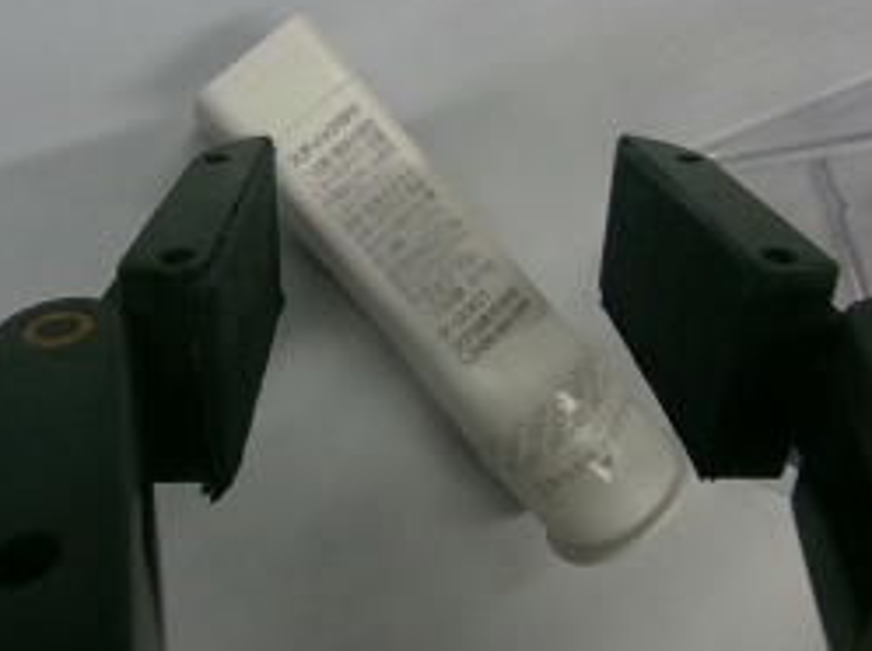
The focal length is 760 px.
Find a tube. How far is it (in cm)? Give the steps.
Location: (446, 285)
Endpoints: (245, 56), (647, 528)
Apparent span = √((647 − 245)² + (528 − 56)²) = 620 px
Physical span ≈ 8.6 cm
Distance from the camera = focal length × physical span / apparent span = 760 × 8.6 / 620 = 10.5 cm
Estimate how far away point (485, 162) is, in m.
0.13
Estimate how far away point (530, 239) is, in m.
0.13
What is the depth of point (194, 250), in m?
0.07
